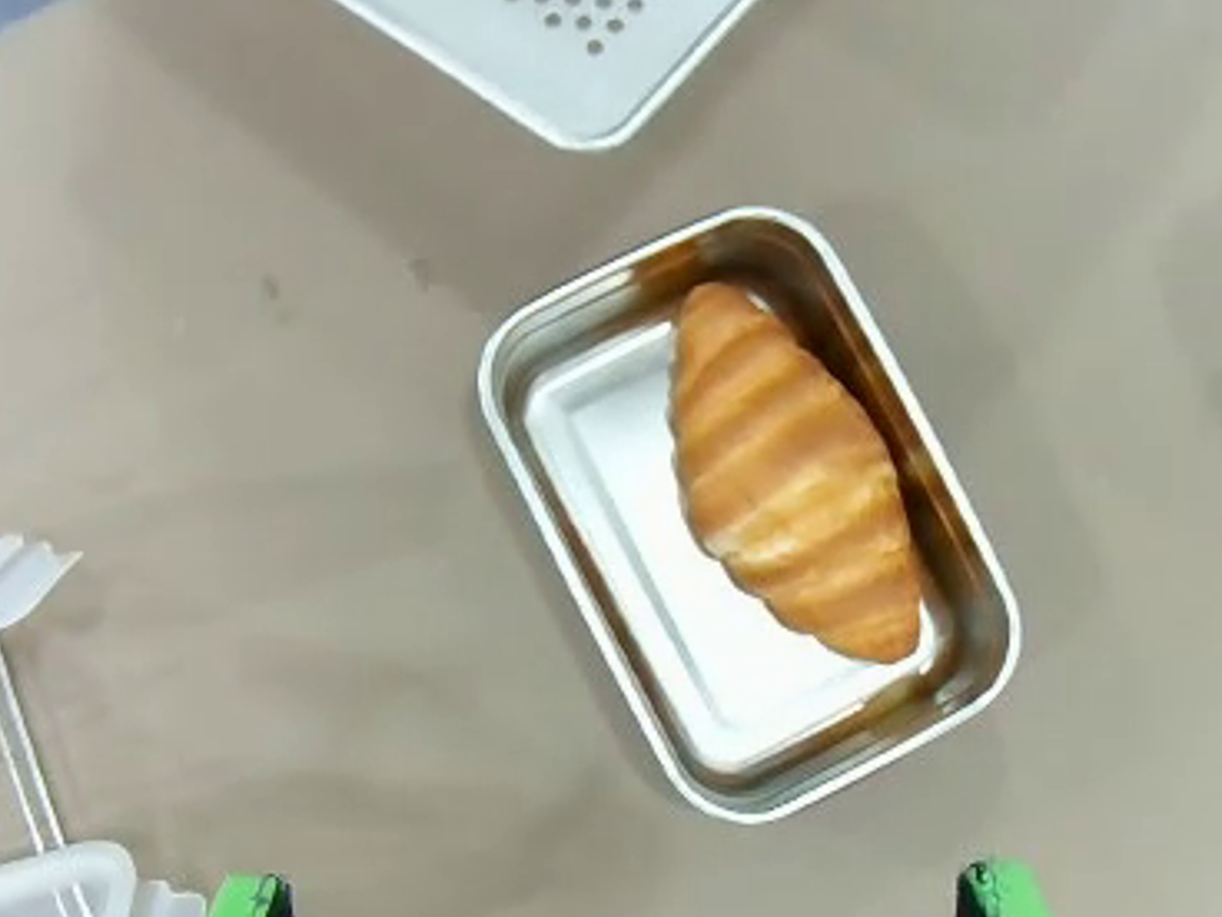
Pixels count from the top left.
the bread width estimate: 70mm
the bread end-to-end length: 121mm
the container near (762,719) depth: 427mm
